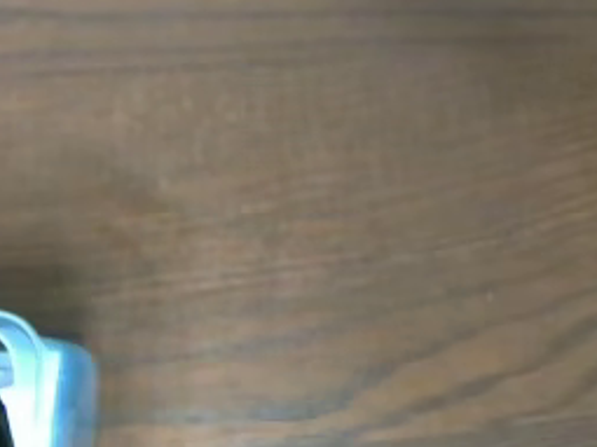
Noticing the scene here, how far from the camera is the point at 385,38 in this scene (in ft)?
1.29

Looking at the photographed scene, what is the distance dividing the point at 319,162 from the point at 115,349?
0.13 meters

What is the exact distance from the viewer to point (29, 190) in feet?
1.30

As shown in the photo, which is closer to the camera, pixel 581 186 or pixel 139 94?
pixel 581 186

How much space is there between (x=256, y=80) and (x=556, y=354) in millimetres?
203

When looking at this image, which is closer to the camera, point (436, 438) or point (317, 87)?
point (436, 438)

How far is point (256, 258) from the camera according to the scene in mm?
379

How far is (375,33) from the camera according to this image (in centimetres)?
39.4

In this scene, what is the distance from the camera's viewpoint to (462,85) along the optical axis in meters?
0.39

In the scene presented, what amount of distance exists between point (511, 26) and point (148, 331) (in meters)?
0.24

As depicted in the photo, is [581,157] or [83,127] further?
[83,127]

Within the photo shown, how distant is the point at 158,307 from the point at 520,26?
0.23m

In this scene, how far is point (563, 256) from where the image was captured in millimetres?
365

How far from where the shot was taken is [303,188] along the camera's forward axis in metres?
0.38

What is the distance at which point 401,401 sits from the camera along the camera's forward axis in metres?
0.36

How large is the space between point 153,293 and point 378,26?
17.7 cm

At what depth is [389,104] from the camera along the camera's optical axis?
1.269ft

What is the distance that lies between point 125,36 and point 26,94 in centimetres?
5.8

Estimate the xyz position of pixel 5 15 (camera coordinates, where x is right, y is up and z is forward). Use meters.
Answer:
(-0.153, 0.111, 0.414)

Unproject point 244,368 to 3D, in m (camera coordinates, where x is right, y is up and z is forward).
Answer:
(-0.024, -0.068, 0.371)

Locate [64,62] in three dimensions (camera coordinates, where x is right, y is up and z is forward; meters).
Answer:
(-0.120, 0.085, 0.407)
